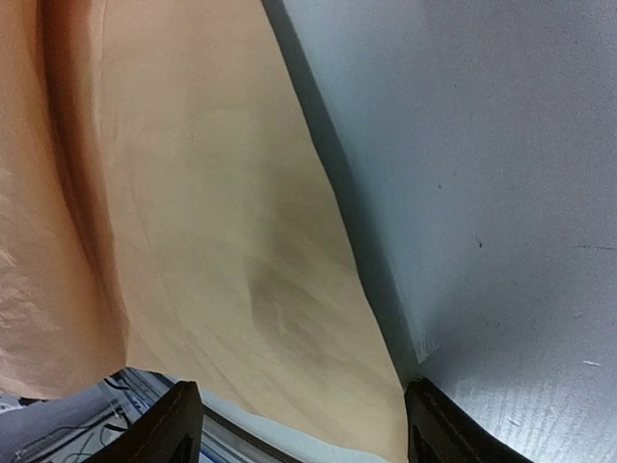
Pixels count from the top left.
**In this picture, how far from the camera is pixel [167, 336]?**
Looking through the camera, pixel [167, 336] is about 202 millimeters away.

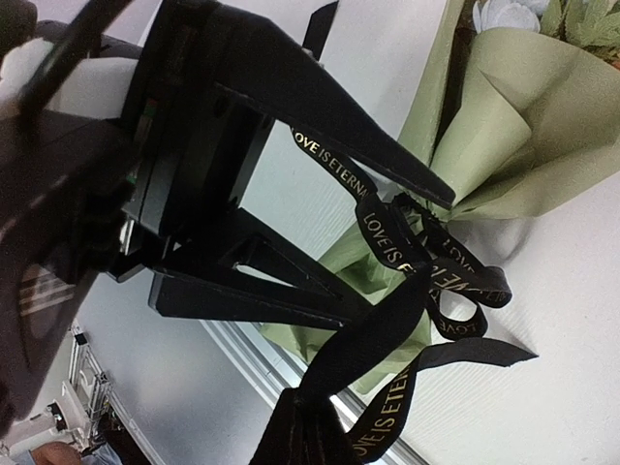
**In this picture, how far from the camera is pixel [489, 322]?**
Looking through the camera, pixel [489, 322] is about 254 millimeters away.

